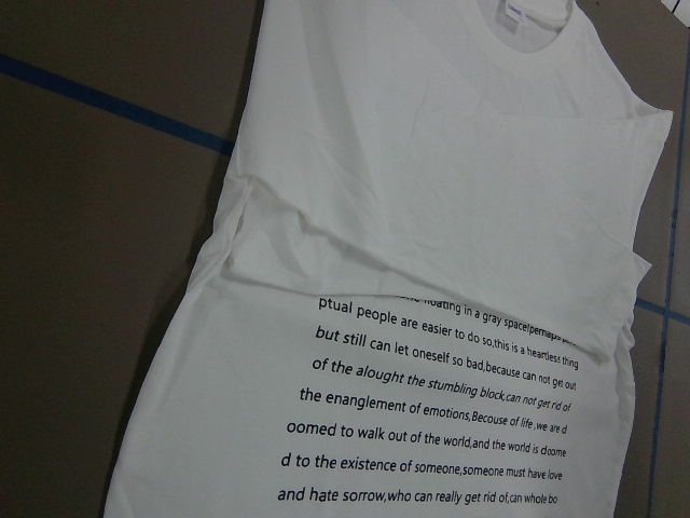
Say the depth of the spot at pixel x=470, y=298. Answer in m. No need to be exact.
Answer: The spot at pixel x=470, y=298 sits about 0.44 meters away.
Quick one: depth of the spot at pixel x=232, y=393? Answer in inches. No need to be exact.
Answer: The depth is 13 inches.
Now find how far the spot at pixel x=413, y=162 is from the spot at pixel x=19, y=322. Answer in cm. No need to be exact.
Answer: 30 centimeters or so.
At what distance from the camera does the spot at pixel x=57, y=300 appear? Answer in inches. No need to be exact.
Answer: Its depth is about 11 inches.
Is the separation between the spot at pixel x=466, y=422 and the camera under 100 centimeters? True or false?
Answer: True
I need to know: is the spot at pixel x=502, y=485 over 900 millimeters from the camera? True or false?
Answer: False
